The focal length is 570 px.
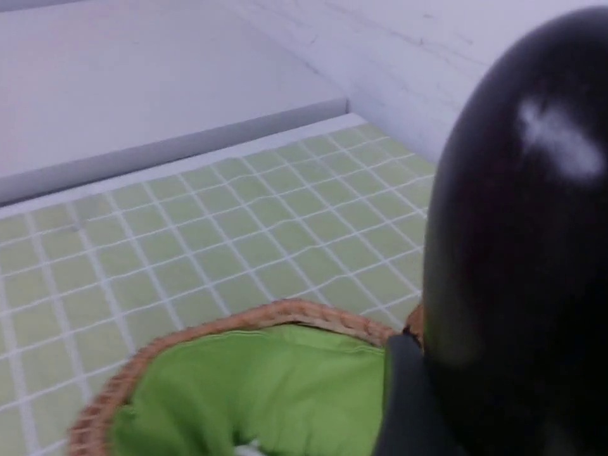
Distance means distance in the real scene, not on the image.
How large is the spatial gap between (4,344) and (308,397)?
0.295 m

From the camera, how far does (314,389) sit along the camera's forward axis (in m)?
0.308

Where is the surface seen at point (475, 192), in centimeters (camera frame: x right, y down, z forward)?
(2.6, -0.5, 8.7)

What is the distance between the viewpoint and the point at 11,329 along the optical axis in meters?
0.482

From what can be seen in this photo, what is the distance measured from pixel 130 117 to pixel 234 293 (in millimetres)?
301

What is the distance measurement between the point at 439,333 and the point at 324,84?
2.434 ft

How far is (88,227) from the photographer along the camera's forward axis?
0.599 meters

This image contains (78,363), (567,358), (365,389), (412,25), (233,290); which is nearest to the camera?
(567,358)

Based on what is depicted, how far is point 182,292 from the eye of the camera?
20.51 inches

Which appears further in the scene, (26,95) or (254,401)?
(26,95)

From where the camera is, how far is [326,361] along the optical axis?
30.6 centimetres

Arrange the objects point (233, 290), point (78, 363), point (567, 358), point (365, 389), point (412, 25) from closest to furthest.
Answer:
point (567, 358) < point (365, 389) < point (78, 363) < point (233, 290) < point (412, 25)

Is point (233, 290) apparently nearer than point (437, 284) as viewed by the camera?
No

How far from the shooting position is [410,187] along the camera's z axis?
26.43 inches

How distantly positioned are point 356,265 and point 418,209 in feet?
0.400

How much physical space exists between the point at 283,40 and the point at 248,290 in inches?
20.57

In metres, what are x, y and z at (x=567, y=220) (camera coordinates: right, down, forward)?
(0.035, -0.001, 0.077)

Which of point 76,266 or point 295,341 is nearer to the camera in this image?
point 295,341

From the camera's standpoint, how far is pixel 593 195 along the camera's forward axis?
0.247 ft

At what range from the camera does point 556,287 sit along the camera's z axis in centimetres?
7.9

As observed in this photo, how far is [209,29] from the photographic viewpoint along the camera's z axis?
957mm

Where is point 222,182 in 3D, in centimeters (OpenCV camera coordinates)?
(-9.5, -5.4, 67.2)

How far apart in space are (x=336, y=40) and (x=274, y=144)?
0.572 feet
